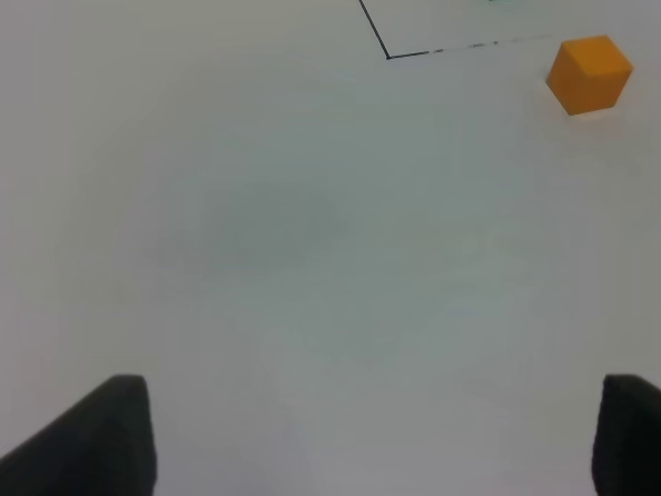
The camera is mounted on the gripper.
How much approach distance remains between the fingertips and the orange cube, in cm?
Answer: 37.5
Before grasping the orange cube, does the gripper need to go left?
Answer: No
